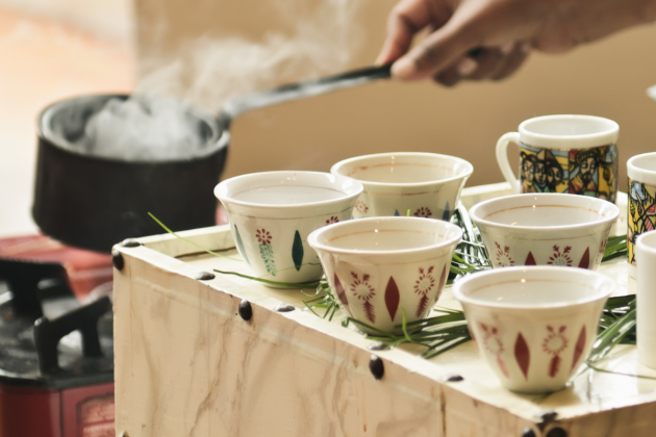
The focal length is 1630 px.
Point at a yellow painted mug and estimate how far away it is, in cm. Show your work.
Location: (563, 156)
Edges: (498, 155), (614, 156)
Size in the image = sqrt((614 - 498)^2 + (156 - 155)^2) = 116 px
Physical size ≈ 7.2 cm
Distance = focal length * physical size / size in the image = 1630 * 7.2 / 116 = 101.2 cm
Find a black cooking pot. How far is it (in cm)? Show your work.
Location: (142, 184)
Edges: (31, 207), (388, 76)
Size in the image = sqrt((388 - 31)^2 + (207 - 76)^2) = 380 px
Physical size ≈ 31.2 cm
Distance = focal length * physical size / size in the image = 1630 * 31.2 / 380 = 133.8 cm
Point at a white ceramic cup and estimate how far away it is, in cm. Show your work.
Location: (534, 322)
Edges: (469, 323), (600, 319)
Size in the image = sqrt((600 - 469)^2 + (323 - 319)^2) = 131 px
Physical size ≈ 6.3 cm
Distance = focal length * physical size / size in the image = 1630 * 6.3 / 131 = 78.4 cm
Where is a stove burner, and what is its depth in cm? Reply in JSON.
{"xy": [10, 319], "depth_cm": 128.6}
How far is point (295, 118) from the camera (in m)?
1.648
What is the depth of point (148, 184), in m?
1.318
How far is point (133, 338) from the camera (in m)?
0.994
